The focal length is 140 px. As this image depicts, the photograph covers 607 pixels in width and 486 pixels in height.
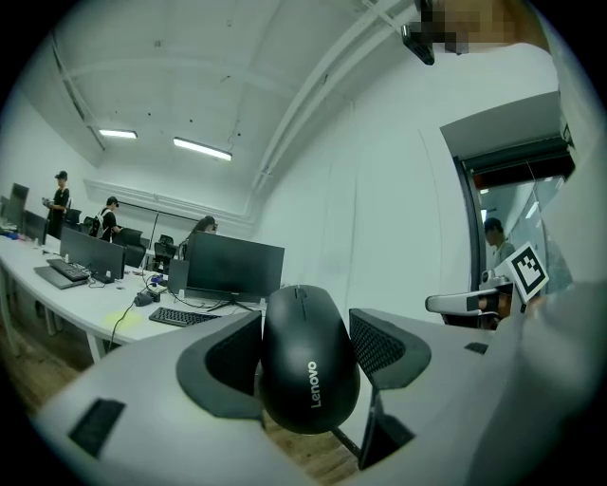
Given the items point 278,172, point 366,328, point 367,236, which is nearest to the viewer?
point 366,328

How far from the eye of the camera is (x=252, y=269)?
90.9 cm

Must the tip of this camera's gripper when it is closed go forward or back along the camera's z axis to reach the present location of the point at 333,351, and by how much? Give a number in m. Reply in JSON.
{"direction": "back", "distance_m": 0.041}

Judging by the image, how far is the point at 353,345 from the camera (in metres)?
0.079

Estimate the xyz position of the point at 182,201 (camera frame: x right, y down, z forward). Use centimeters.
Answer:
(-279.7, -93.2, 263.6)

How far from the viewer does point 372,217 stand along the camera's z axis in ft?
2.441

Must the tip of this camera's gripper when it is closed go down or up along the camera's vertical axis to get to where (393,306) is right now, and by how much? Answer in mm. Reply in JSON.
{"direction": "down", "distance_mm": 224}

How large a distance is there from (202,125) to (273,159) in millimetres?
1683

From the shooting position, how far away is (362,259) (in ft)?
2.438

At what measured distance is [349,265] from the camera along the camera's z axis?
32.01 inches

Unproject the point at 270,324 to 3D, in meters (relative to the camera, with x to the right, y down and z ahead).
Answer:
(-0.023, 0.057, 0.090)

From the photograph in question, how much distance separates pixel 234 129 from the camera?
2.184 m

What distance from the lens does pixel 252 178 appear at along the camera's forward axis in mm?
3448

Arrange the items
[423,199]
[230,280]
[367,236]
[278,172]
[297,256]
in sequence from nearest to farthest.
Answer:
[423,199]
[367,236]
[230,280]
[297,256]
[278,172]

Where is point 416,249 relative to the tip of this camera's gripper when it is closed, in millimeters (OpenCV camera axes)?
(457, -25, 395)

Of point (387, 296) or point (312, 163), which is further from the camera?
point (312, 163)

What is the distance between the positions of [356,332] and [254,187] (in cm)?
376.2

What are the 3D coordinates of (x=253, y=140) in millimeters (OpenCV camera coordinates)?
(-1030, -2055, 2457)

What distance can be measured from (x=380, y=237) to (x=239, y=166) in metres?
3.674

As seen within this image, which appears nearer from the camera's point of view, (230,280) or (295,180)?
(230,280)

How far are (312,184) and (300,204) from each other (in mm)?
284

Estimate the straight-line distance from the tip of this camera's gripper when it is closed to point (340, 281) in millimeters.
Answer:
788

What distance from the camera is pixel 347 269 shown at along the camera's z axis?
0.822 meters

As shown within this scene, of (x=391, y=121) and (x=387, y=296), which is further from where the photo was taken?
(x=391, y=121)

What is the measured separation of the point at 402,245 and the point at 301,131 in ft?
8.105

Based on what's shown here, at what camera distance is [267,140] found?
2.430 m

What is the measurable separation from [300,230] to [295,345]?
4.735 ft
